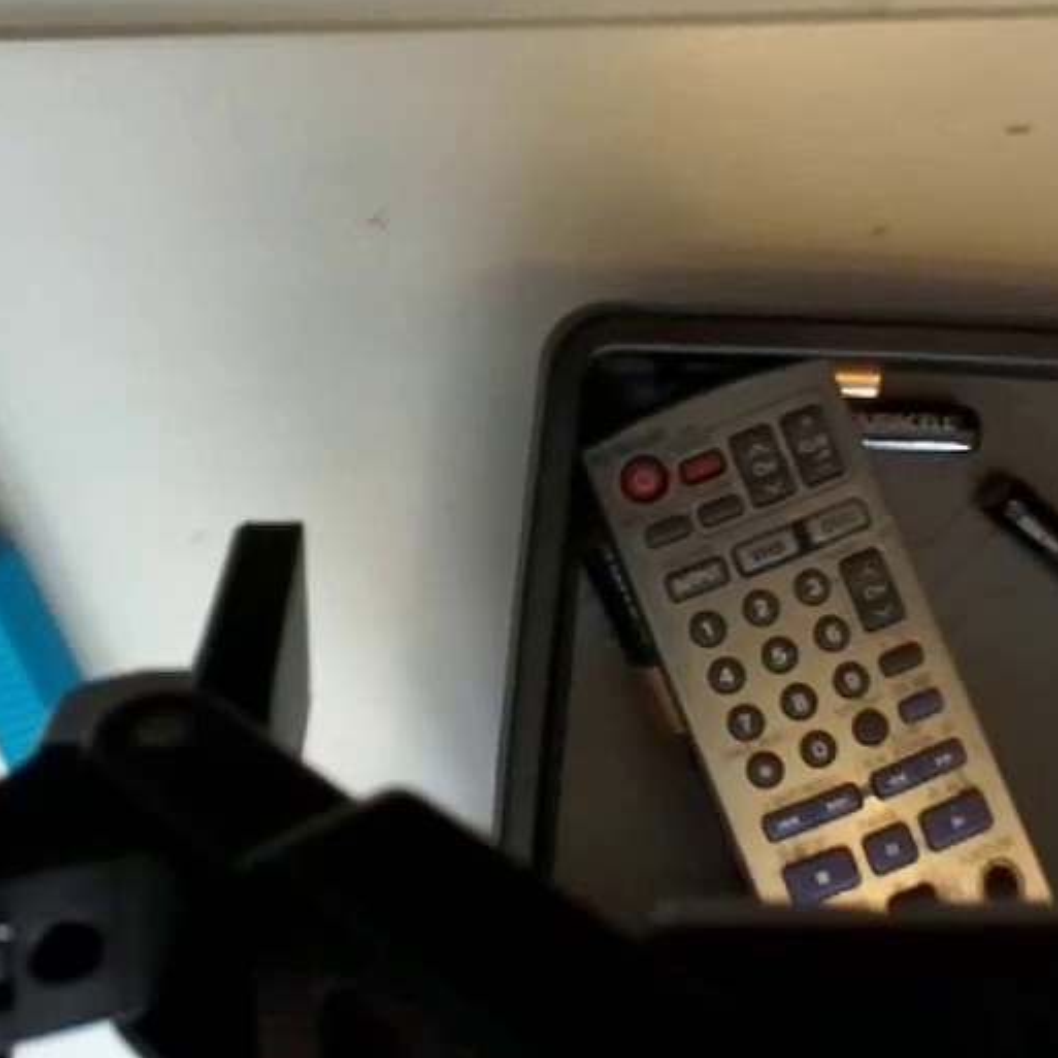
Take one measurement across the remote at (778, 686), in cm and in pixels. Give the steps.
True span ≈ 4.8 cm
Opposite edges: (685, 726), (933, 622)
Apparent span = sqrt((933 - 685)^2 + (726 - 622)^2) = 269 px
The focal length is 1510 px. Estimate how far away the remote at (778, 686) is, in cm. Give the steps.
Depth = focal length * true span / apparent span = 1510 * 4.8 / 269 = 26.9 cm
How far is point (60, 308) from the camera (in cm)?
29.5
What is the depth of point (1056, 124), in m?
0.289
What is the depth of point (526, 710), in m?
0.272
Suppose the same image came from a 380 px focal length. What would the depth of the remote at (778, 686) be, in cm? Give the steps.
Depth = focal length * true span / apparent span = 380 * 4.8 / 269 = 6.8 cm
